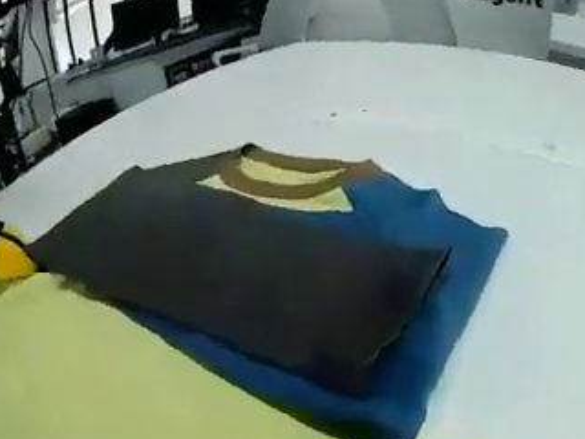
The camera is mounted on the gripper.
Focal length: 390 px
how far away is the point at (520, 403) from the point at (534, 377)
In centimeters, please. They're about 2.1 cm apart.
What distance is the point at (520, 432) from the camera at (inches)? Maybe 6.2 in.
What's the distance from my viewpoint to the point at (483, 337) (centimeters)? About 22.3 cm.
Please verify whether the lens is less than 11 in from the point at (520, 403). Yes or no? yes
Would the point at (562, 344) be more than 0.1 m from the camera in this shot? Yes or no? yes
